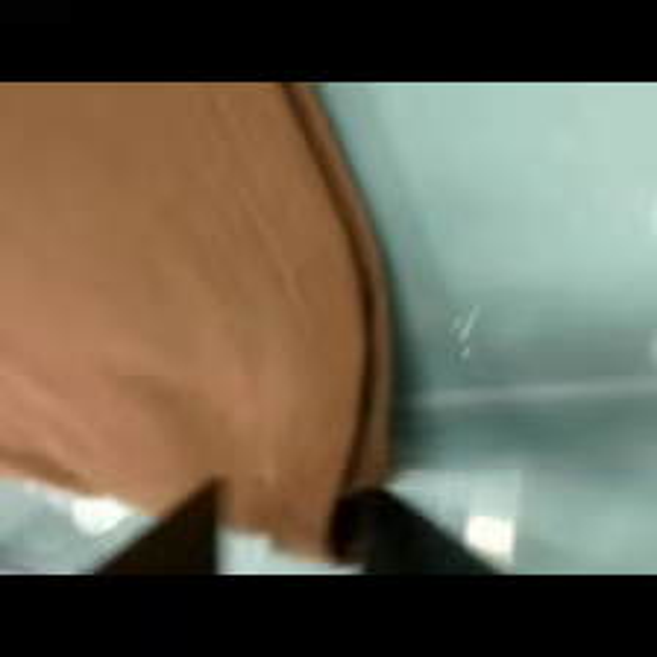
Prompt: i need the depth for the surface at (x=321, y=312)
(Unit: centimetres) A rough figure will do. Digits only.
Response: 16

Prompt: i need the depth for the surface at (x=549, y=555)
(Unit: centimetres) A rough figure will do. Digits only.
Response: 18

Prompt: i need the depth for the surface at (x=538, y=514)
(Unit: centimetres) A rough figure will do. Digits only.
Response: 17

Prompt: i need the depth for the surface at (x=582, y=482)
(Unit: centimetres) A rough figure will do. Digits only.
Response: 16

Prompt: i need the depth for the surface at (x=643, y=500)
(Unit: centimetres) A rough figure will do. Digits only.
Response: 15

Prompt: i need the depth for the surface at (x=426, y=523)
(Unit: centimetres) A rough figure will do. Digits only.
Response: 16

